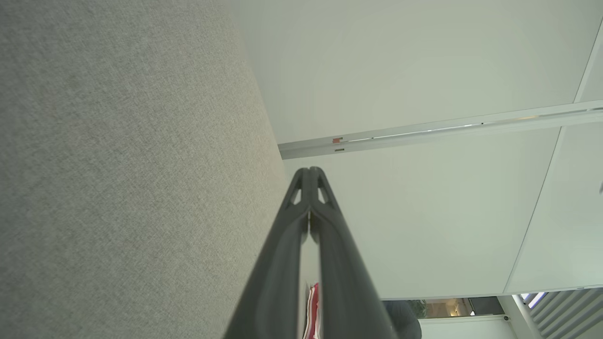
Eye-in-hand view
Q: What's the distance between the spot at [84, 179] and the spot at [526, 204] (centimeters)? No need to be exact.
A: 120 cm
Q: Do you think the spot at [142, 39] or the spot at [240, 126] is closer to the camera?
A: The spot at [142, 39]
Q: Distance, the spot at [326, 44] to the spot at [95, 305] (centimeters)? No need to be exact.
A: 70 cm
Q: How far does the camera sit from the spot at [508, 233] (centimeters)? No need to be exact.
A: 91 cm
